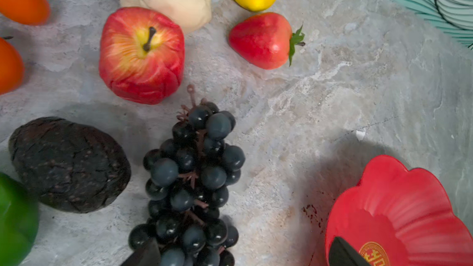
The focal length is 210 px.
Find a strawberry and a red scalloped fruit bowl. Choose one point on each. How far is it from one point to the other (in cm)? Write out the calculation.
Strawberry: at (262, 38), depth: about 23.0 cm
Red scalloped fruit bowl: at (393, 217), depth: about 28.4 cm
Difference across the image: about 27.4 cm
Depth difference = 28.4 - 23.0 = 5.4 cm
Straight-line distance = sqrt(difference across the image^2 + depth difference^2) = sqrt(27.4^2 + 5.4^2) = 27.9 cm
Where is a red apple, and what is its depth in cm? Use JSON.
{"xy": [140, 68], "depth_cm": 15.1}
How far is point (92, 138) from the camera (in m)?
0.14
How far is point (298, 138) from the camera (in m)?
0.27
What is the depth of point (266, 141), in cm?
24.8
